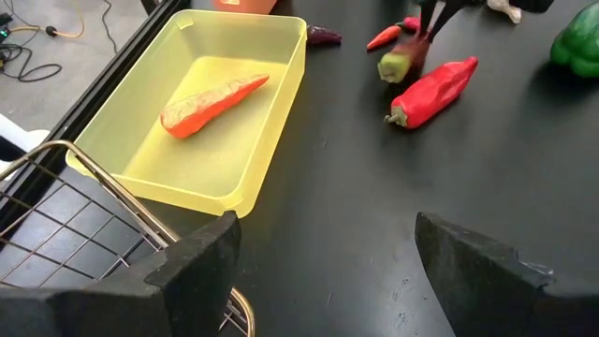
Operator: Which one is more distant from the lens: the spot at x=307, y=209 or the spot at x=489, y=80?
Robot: The spot at x=489, y=80
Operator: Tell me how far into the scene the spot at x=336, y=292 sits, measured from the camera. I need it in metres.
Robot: 0.270 m
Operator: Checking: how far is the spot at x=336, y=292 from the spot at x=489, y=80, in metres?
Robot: 0.320 m
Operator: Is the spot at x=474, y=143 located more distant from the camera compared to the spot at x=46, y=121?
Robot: No
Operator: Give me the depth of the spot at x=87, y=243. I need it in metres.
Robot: 0.317 m
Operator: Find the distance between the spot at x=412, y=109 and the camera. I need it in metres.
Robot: 0.327 m
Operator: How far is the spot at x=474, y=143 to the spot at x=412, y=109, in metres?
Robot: 0.080 m
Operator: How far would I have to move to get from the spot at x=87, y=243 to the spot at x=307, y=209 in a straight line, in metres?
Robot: 0.236 m
